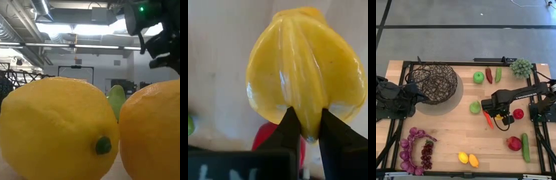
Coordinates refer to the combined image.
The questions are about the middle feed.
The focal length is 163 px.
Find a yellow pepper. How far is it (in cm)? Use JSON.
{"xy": [304, 69], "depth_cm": 9.0}
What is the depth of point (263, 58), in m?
0.100
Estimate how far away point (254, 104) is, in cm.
11.2
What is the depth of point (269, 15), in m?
0.142
